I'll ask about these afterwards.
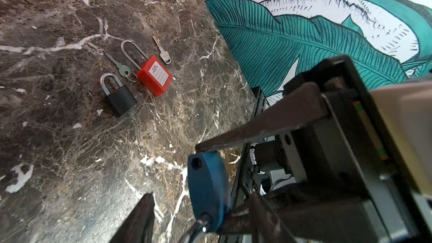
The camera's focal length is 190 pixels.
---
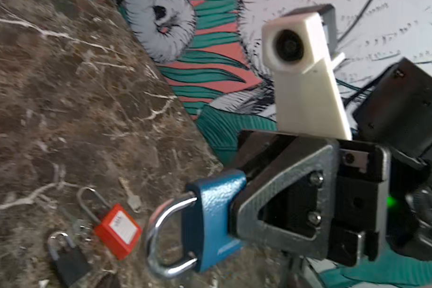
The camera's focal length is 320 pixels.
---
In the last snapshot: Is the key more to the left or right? left
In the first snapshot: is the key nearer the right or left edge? left
